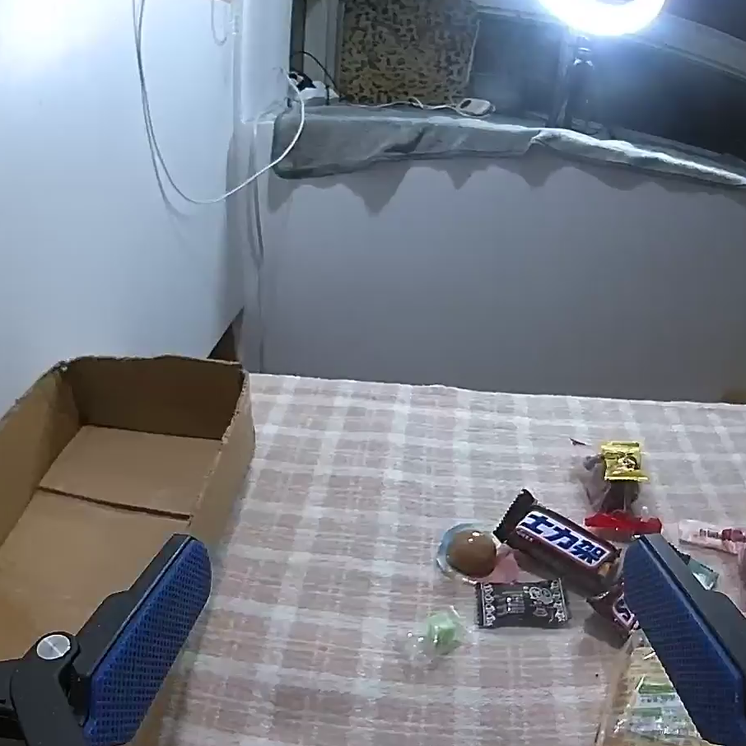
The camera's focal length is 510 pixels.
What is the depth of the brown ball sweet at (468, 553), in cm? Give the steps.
Physical span ≈ 2.8 cm
Opposite edges: (446, 553), (496, 553)
Apparent span = 496 - 446 = 50 px
Depth = focal length × physical span / apparent span = 510 × 2.8 / 50 = 28.6 cm
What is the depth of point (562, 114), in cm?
122.0
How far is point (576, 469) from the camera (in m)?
0.352
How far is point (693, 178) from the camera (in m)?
0.696
